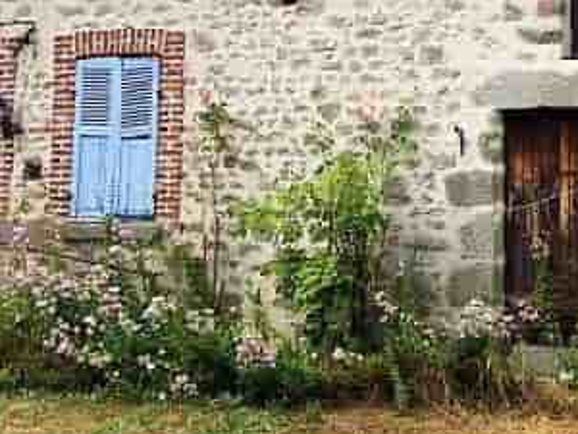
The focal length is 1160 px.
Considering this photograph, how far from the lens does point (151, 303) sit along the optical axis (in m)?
8.76

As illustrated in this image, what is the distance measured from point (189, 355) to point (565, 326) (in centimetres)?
266

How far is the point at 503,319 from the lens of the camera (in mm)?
7966

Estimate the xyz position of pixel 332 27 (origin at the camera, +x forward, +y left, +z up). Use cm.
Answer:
(897, -33, 146)

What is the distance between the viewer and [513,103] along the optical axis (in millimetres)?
8316

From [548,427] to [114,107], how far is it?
14.9ft

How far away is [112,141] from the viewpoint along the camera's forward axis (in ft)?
31.6

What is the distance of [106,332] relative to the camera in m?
8.56

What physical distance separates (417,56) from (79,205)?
306 cm

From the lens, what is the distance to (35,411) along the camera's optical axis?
7.89 meters

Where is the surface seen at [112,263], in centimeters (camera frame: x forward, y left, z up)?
(936, 137, -36)

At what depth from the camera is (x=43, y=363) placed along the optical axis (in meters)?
8.75

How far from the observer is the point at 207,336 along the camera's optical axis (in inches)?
327

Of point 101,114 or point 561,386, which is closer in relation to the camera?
point 561,386

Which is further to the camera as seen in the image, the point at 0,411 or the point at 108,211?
the point at 108,211

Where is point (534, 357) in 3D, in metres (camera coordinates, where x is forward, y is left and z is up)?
(8.11, -1.72, -0.99)

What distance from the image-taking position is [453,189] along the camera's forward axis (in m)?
8.48

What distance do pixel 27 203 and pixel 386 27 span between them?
11.1 ft

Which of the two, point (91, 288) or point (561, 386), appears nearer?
point (561, 386)

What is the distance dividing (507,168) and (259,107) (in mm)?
2039

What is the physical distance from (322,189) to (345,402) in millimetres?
1512
